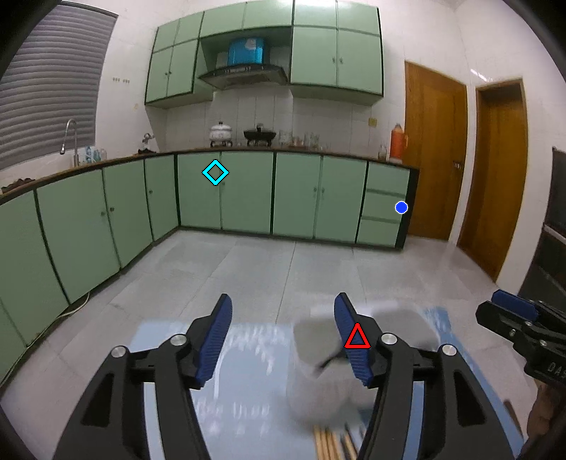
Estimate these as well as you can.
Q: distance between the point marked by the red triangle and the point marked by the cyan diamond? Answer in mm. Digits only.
1894
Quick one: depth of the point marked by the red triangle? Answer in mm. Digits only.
83
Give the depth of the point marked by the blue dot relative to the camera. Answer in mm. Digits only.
1630
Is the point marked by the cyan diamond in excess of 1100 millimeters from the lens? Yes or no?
yes
